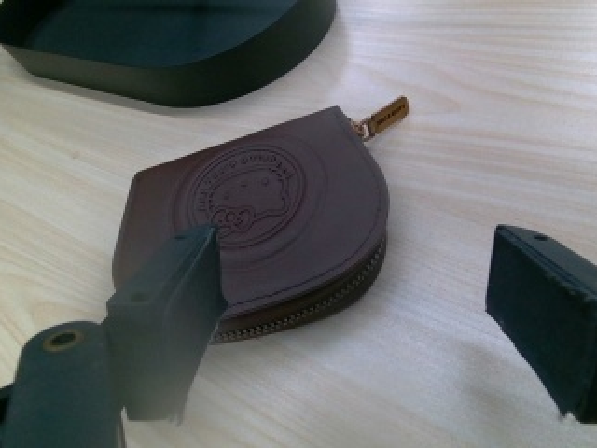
What is the true 3D distance from the spot at pixel (357, 129) to the spot at pixel (316, 297)?
It comes to 87 mm.
How far away from the viewer does the spot at pixel (163, 282) sit?
74 mm, roughly.
depth of the spot at pixel (357, 129)
It's about 187 mm away.
How far back from the lens is the spot at pixel (2, 254)?
Close to 223 mm.
From the camera's point of view, is the spot at pixel (170, 226) more than 80 mm away?
Yes
What's the camera's distance to the spot at pixel (316, 297)?
Roughly 137 mm.
Tell me the distance from the viewpoint to the spot at pixel (368, 350).
Somewhere near 141 mm.
depth of the spot at pixel (407, 77)
207 mm.
